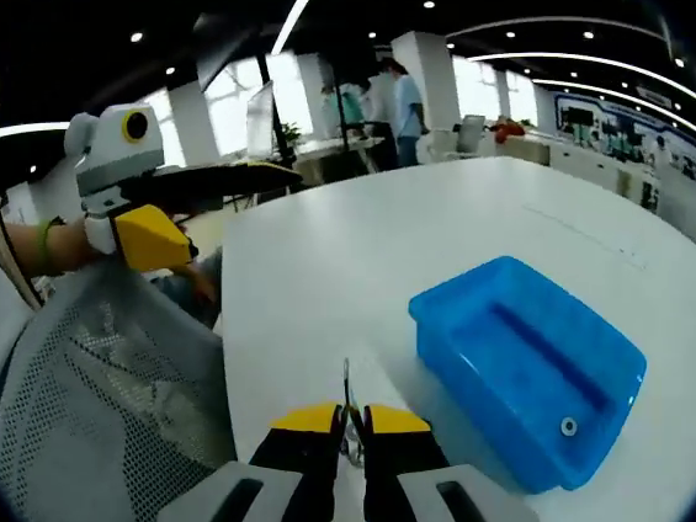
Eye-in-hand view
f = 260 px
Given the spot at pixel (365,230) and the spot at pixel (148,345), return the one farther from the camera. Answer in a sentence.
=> Between the spot at pixel (365,230) and the spot at pixel (148,345), the object deeper in the scene is the spot at pixel (365,230).
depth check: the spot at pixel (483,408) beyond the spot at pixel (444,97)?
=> No.
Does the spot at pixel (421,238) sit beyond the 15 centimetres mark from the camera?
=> Yes.
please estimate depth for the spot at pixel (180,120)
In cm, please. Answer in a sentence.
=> The photo places the spot at pixel (180,120) at a depth of 301.9 centimetres.
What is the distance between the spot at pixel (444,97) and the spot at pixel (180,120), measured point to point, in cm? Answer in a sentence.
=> The distance from the spot at pixel (444,97) to the spot at pixel (180,120) is 408.8 centimetres.
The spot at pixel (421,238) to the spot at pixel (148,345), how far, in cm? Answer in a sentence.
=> Going straight from the spot at pixel (421,238) to the spot at pixel (148,345) covers 35.9 centimetres.
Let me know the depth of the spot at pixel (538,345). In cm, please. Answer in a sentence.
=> The spot at pixel (538,345) lies at roughly 17.1 centimetres from the camera.
